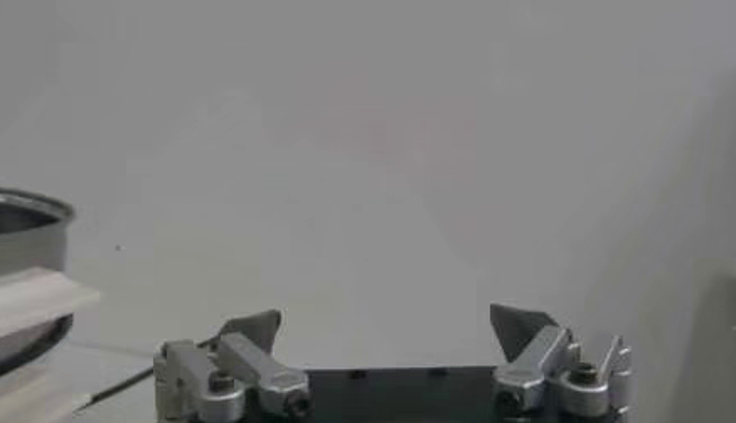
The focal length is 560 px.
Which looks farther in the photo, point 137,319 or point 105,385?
point 137,319

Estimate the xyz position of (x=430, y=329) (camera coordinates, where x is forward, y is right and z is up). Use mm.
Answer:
(660, 74, -139)

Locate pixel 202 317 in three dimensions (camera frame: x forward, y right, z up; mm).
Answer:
(684, -203, -130)

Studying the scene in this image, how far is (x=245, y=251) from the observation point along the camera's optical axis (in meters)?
0.67

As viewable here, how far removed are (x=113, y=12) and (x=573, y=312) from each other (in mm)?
639

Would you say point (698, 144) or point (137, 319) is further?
point (137, 319)

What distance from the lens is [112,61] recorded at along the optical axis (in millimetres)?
647

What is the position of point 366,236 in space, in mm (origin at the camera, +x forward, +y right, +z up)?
(652, -2, -29)

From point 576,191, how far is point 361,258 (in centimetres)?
25.9

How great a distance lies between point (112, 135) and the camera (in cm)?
66.0

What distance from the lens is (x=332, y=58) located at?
0.63 m

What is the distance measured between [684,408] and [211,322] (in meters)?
0.57

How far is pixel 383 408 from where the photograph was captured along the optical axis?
0.15 m

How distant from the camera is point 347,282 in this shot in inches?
26.01

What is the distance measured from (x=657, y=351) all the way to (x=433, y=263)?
28.0 cm

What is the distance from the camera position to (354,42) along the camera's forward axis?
2.047 feet

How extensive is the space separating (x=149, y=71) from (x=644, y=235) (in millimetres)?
603

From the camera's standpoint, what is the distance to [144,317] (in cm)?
69.2

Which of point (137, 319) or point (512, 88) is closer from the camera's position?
point (512, 88)

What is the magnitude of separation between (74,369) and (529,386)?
0.61 m

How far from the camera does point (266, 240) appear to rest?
0.66 meters
